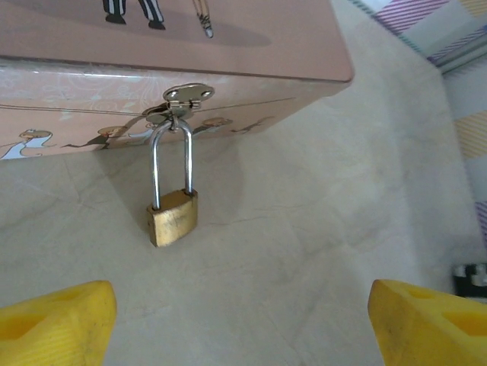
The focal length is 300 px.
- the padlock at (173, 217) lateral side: Left.
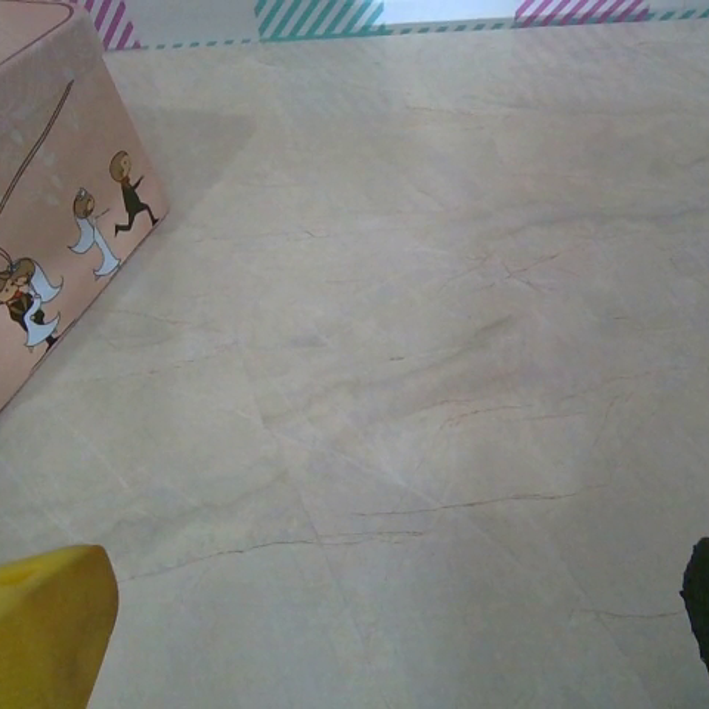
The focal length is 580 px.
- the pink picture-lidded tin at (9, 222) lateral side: Left.
